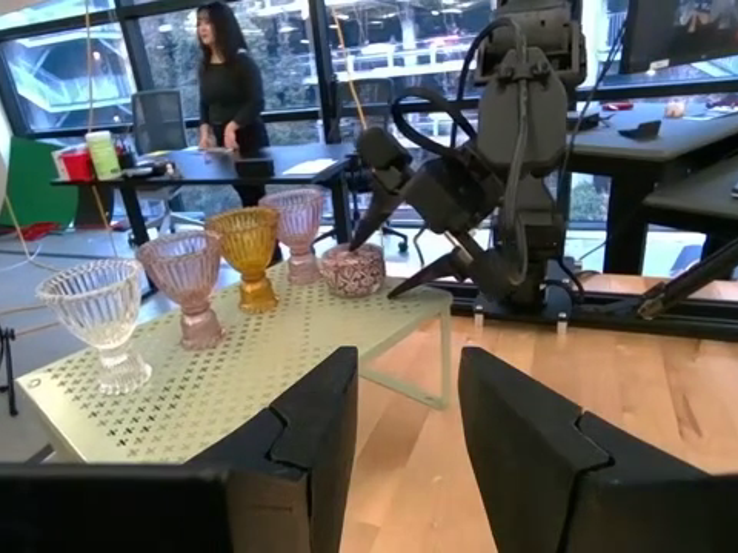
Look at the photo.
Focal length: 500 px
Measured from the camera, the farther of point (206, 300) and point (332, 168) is point (332, 168).
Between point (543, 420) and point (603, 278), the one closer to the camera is point (543, 420).
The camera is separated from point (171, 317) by 0.490 meters.
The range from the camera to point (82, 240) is 4.113 meters.
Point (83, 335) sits 0.347 meters from the camera.
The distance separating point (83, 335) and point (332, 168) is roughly 1.827 meters.
